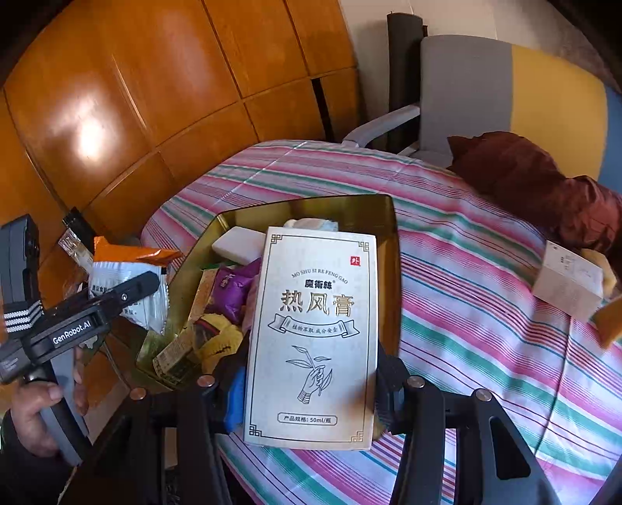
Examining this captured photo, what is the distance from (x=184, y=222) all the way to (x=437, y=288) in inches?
20.60

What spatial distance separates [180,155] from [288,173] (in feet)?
1.650

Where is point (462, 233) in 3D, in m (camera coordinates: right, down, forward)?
(0.204, -0.052, 0.269)

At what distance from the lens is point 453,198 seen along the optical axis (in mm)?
314

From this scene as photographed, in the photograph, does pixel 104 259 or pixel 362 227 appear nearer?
pixel 104 259

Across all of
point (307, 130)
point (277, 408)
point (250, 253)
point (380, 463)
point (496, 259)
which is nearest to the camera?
point (277, 408)

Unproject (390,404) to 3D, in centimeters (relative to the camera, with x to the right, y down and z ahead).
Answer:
(2.8, 4.5, 7.0)

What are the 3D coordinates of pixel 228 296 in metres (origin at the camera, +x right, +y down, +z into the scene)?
(-0.090, 0.027, 0.253)

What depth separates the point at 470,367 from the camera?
0.173 m

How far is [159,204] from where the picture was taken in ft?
2.383

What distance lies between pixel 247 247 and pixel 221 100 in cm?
75.2

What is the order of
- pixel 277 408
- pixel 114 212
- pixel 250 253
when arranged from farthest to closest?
1. pixel 114 212
2. pixel 250 253
3. pixel 277 408

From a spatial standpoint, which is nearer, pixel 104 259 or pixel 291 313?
pixel 291 313

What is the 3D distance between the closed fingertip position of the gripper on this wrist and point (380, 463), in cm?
13.6

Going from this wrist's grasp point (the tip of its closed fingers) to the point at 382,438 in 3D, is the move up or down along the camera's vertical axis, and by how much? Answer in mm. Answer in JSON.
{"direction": "down", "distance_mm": 104}

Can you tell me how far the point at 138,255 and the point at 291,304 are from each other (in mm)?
162

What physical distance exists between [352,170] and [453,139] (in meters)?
0.342

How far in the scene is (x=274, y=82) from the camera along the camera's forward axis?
775 millimetres

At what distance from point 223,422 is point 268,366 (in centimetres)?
2.9

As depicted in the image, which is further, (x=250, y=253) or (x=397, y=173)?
(x=397, y=173)

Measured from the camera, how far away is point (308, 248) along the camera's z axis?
0.104 metres

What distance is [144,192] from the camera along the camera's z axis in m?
0.663

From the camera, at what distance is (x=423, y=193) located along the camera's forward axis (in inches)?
13.43

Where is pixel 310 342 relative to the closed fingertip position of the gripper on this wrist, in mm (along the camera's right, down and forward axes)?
(-1, -9, -39)

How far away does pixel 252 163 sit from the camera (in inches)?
24.21

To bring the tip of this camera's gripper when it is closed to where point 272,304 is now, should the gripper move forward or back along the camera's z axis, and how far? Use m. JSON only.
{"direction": "back", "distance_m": 0.035}

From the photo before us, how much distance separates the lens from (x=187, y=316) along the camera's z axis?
30.5cm
